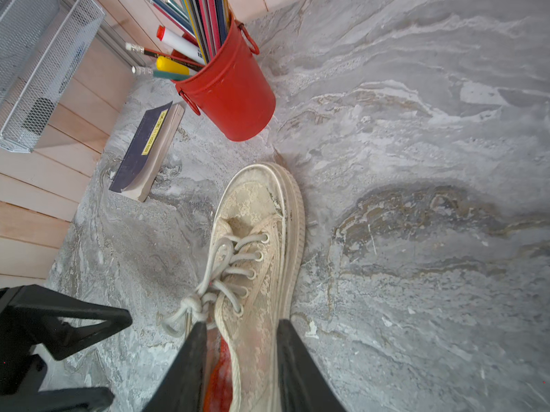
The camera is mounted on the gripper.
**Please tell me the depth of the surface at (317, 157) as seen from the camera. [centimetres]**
Around 27.6cm.

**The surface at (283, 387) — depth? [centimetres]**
I'd estimate 8.3cm.

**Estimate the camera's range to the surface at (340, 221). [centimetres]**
That's 24.2cm.

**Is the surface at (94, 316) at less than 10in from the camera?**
Yes.

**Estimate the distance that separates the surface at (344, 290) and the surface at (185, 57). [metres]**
approx 0.313m

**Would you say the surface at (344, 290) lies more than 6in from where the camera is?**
Yes.

